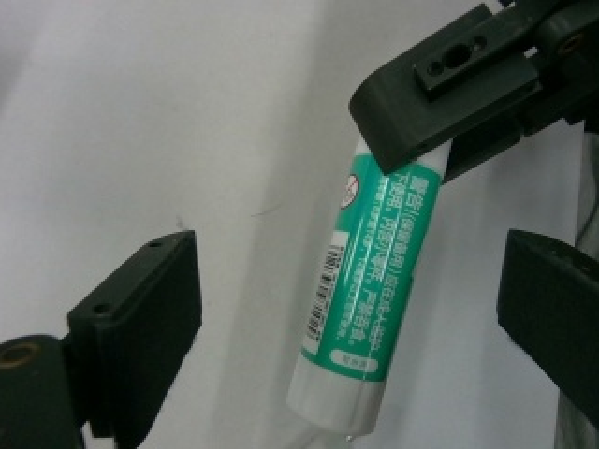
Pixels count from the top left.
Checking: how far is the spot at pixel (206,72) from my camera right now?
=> 19.8 centimetres.
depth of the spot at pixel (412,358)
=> 15.9 centimetres.
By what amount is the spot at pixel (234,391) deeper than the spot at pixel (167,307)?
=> 7.6 centimetres.
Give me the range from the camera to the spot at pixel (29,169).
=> 18.9 centimetres.
